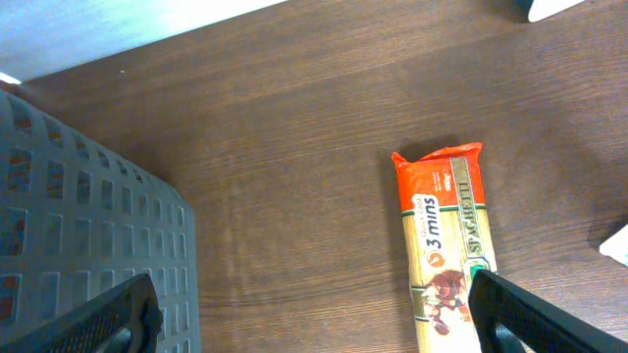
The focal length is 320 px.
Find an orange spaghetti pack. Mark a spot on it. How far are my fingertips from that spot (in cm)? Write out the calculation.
Where the fingertips would meet: at (311, 290), depth ≈ 9.5 cm
Orange spaghetti pack: at (442, 192), depth ≈ 32.4 cm
Forward = object depth - fingertip depth = 32.4 - 9.5 = 22.9 cm
Right of the fingertips ≈ 13.1 cm
Down from the fingertips ≈ -1.8 cm
Distance = sqrt(forward^2 + right^2 + down^2) = sqrt(22.9^2 + 13.1^2 + (-1.8)^2) = 26.4 cm
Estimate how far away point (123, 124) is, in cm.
47.6
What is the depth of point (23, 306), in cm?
16.8
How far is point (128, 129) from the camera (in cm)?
47.2
